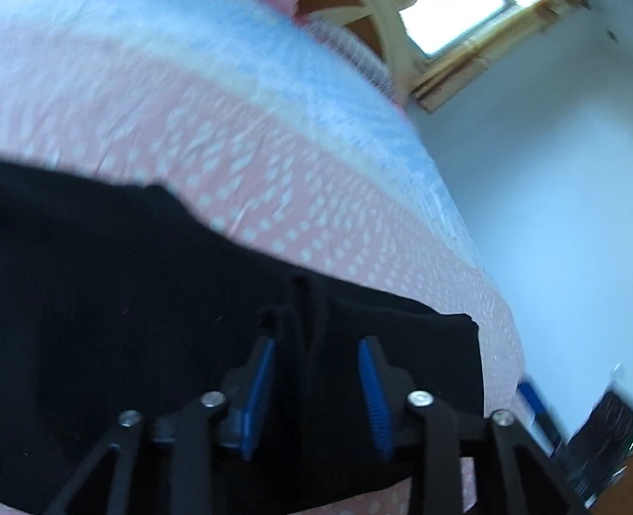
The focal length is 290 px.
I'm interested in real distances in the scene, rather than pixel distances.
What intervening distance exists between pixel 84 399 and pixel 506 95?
254.4cm

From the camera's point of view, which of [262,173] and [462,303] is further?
[462,303]

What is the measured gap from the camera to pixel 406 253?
0.353 metres

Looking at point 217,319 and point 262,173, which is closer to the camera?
point 217,319

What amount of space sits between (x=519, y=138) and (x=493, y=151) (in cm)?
24.1

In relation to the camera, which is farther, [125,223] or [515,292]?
[515,292]

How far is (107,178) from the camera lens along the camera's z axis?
5.35 inches

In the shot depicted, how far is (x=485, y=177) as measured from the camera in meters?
1.705

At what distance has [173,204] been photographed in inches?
5.85

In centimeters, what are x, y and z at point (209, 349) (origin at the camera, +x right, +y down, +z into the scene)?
(-5.1, 4.3, 12.5)

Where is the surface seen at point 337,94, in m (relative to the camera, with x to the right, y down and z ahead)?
(0.047, -0.377, 0.582)

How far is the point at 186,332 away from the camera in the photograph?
121 millimetres

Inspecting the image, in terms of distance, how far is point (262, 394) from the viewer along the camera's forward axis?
8.3cm

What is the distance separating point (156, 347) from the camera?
10.8cm

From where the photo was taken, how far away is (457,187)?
1.875 m

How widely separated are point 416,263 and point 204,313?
0.294 meters

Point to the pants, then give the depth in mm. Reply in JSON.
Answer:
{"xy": [91, 318], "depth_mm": 91}

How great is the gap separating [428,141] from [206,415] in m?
2.335

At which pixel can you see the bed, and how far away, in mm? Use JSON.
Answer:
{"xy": [184, 108], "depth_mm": 211}
